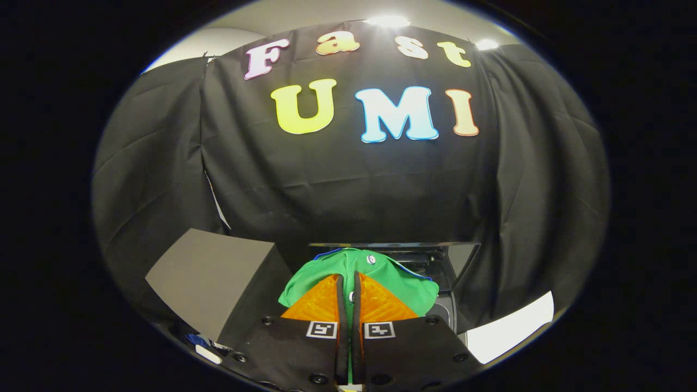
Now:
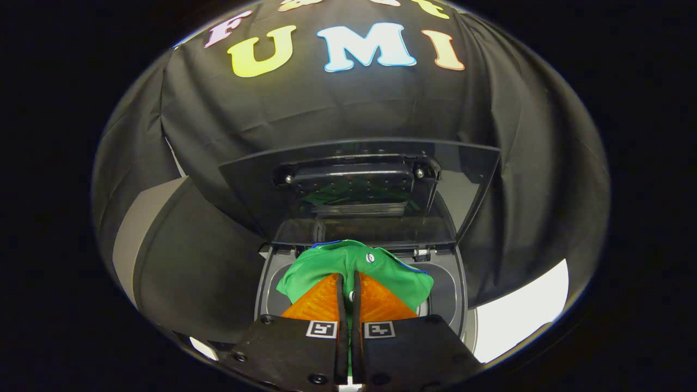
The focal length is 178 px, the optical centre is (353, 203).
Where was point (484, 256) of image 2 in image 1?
[483, 299]
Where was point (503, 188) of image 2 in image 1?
[501, 242]
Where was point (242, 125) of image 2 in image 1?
[285, 181]
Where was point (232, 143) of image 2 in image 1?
[272, 194]
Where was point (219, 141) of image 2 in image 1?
[259, 189]
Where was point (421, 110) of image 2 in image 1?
[437, 181]
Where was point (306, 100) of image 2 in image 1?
[344, 168]
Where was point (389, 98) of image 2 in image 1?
[412, 171]
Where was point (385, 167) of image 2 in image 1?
[416, 257]
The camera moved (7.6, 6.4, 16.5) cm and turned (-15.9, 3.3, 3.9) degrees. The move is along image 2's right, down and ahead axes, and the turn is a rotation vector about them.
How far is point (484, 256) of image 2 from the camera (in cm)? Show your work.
In image 1: (483, 299)
Lens distortion: too large to triangulate
Depth by eye ≈ 73.1 cm
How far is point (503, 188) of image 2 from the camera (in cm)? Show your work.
In image 1: (501, 242)
Lens distortion: too large to triangulate
Depth by eye ≈ 57.5 cm
